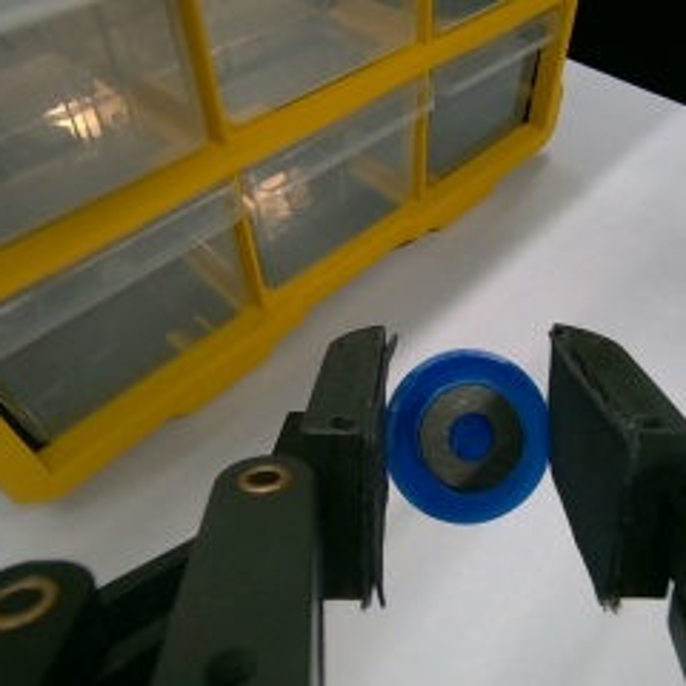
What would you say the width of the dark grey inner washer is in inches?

approx. 0.6 inches

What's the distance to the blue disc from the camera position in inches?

approx. 3.8 inches

